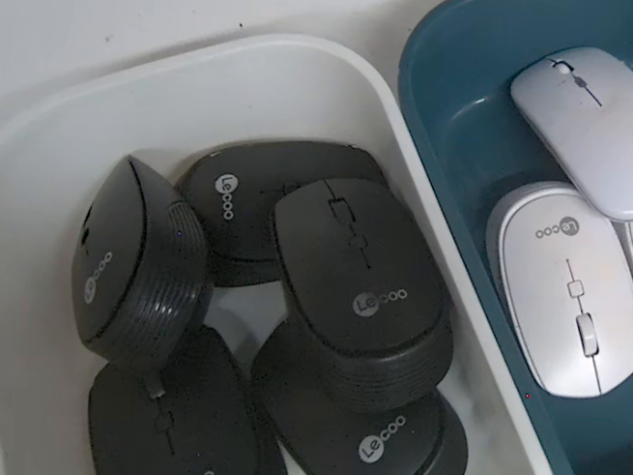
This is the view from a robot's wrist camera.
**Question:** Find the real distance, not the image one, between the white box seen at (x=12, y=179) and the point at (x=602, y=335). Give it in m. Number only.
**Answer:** 0.242

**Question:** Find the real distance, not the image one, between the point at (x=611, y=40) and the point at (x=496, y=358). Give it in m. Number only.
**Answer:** 0.191

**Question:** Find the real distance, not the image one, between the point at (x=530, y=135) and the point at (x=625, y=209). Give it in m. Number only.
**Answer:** 0.081

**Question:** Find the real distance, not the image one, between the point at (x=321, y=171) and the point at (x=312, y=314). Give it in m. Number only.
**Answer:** 0.082

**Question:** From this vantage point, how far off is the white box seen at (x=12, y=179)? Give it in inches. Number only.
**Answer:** 11.9

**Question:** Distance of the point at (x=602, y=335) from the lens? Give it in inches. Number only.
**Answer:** 10.3

